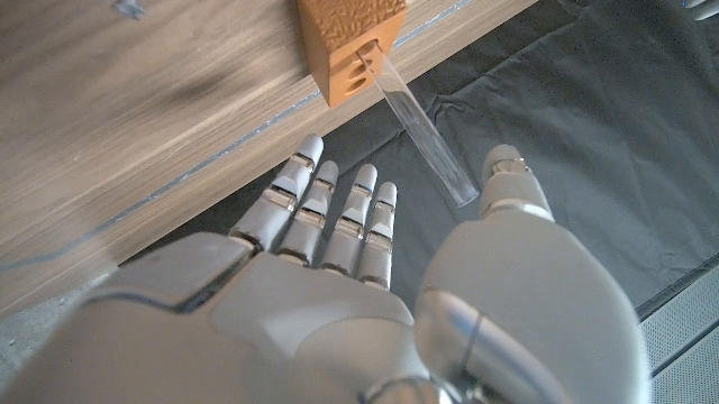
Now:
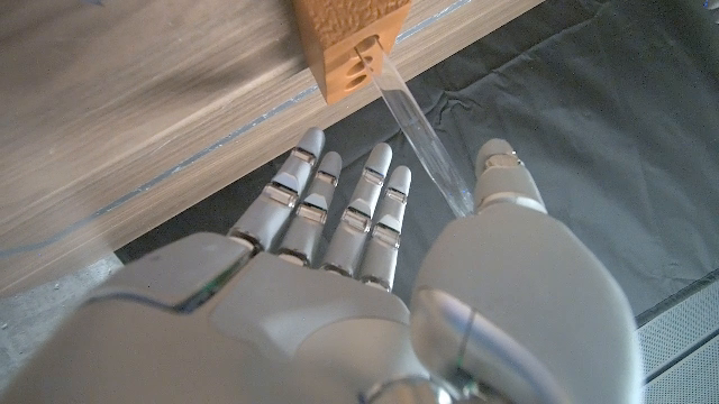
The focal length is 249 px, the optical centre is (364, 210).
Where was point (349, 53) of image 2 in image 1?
[351, 57]
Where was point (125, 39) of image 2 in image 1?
[151, 50]
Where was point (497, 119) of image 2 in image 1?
[490, 120]
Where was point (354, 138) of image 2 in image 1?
[352, 144]
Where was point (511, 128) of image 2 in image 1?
[504, 128]
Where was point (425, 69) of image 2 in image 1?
[420, 73]
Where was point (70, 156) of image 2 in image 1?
[91, 163]
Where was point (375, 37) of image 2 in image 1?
[375, 41]
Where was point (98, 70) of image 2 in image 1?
[126, 78]
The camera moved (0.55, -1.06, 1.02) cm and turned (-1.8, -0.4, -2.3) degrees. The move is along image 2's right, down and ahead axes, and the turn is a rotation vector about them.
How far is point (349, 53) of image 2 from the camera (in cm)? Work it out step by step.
In image 1: (351, 57)
Lens distortion: small, but non-square pixels can throw off triangulation
Depth by eye ≈ 14.6 cm
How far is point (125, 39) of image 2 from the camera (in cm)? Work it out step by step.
In image 1: (151, 50)
Lens distortion: small, but non-square pixels can throw off triangulation
Depth by eye ≈ 11.0 cm
